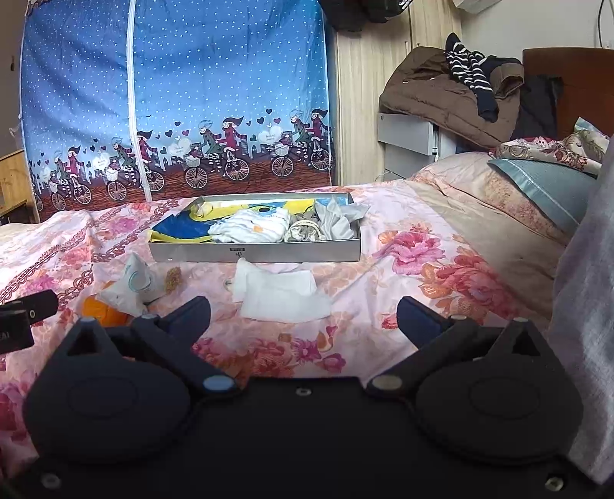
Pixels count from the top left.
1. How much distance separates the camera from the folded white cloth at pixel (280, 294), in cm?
That's 31.3 cm.
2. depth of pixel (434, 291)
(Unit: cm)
Looks like 31.7 cm.
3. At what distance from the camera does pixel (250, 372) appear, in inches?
9.1 in or so.
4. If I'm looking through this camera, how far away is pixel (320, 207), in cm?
Around 43.4 cm.
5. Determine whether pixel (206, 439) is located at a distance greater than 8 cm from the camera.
no
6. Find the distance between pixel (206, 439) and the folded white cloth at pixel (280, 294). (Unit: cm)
Just about 27.6 cm.
